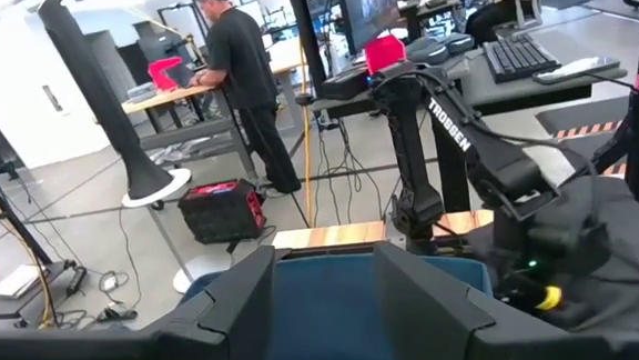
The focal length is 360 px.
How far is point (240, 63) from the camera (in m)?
2.39
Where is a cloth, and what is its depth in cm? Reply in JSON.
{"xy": [236, 47], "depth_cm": 233.8}
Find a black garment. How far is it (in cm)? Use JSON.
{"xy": [259, 118], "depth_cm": 262.7}
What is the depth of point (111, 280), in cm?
258.5
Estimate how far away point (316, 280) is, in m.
0.50
